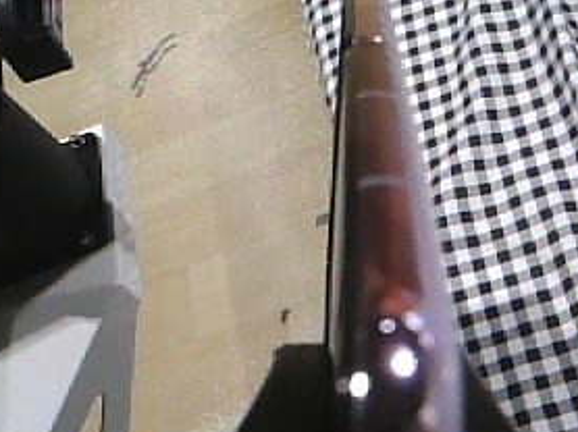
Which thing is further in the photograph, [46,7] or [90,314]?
[90,314]

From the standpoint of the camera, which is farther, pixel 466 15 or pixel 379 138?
pixel 466 15

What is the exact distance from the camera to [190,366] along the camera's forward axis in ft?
4.690

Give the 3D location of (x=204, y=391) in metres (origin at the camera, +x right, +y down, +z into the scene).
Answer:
(-0.110, 0.234, 1.400)

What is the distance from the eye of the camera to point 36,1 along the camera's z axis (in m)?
0.382

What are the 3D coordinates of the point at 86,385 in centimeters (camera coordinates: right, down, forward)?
(-10.2, 8.6, 54.2)

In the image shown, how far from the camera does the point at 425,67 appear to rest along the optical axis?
876mm

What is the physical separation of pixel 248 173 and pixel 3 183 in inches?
41.61

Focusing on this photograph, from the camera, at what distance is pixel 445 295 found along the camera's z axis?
0.316 feet

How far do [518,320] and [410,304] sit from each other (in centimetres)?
66.0

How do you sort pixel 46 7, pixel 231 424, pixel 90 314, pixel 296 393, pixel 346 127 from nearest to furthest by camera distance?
pixel 296 393, pixel 346 127, pixel 46 7, pixel 90 314, pixel 231 424

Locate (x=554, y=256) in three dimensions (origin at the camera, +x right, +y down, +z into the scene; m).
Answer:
(0.195, 0.030, 0.743)

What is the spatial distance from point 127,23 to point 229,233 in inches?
21.04

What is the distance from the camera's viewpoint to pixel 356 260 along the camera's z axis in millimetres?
97

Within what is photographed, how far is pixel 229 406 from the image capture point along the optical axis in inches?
54.02

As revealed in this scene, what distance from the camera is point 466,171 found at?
807 mm

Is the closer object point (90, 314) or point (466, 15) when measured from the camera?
point (90, 314)

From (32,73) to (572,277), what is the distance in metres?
0.463

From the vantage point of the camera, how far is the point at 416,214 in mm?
99

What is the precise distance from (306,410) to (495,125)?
2.447 feet

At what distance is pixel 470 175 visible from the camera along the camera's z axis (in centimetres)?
80.4

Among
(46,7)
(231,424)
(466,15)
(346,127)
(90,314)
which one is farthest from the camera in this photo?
(231,424)

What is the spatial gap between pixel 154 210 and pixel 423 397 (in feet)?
4.994
